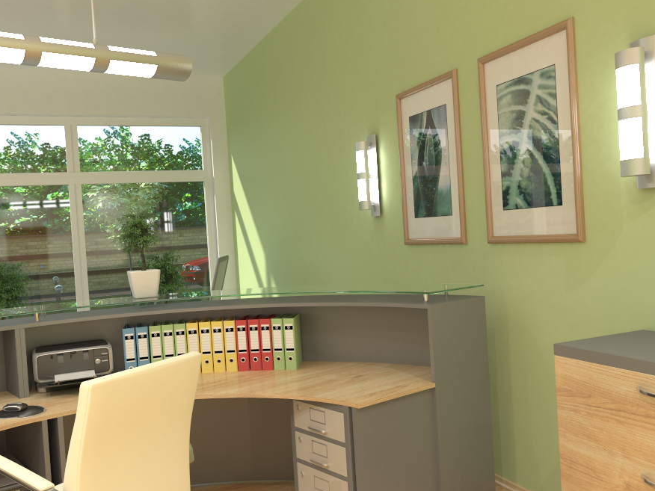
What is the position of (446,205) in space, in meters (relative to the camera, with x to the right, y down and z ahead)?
(0.71, -0.24, 3.95)

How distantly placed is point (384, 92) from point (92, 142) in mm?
4696

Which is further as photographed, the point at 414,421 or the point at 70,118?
the point at 70,118

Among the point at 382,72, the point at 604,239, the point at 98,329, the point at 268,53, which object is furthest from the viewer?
the point at 268,53

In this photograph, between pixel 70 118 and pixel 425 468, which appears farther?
pixel 70 118

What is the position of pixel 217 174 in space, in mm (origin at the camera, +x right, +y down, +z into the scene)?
(-1390, -902, 8448)

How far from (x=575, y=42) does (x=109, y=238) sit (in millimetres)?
6408

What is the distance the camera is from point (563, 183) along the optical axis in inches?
120

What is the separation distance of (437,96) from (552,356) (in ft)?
5.52

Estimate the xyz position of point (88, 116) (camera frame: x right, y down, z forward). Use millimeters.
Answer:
(-2838, -1537, 7939)

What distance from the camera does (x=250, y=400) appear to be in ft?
12.8

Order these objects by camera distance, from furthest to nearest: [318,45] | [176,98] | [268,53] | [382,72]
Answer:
[176,98] → [268,53] → [318,45] → [382,72]

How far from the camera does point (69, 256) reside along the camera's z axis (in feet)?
25.9

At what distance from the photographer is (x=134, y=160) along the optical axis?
8.19 meters

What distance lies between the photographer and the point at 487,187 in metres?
3.54

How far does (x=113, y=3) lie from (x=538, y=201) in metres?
4.20

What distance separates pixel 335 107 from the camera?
5342 millimetres

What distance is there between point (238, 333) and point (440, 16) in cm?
217

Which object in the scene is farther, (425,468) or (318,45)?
(318,45)

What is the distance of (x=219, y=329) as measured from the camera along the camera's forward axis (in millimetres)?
3661

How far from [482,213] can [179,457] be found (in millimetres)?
2084

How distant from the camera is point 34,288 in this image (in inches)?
305

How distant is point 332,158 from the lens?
5.46 meters
